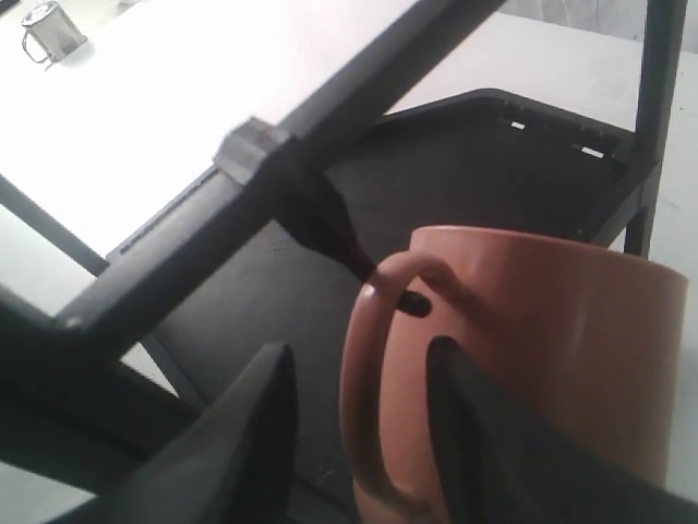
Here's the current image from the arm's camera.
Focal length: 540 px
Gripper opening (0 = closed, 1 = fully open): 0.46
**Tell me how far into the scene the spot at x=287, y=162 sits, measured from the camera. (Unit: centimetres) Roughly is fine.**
about 11 centimetres

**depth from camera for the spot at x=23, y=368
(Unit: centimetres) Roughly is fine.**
about 9 centimetres

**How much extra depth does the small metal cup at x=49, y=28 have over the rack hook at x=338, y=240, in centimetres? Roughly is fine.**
about 93 centimetres

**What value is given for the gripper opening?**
The gripper opening reads 0.46.

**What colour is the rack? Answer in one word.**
Black

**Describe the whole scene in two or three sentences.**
A pinkish mug hangs by its handle from a peg on a dark rack, with a black tray-like base behind it. The rack stands on a white surface, and a small metal cup sits farther away in the top left corner. Two blurry dark gripper fingers reach in from the bottom of the view.

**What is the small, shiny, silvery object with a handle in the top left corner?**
A metal cup

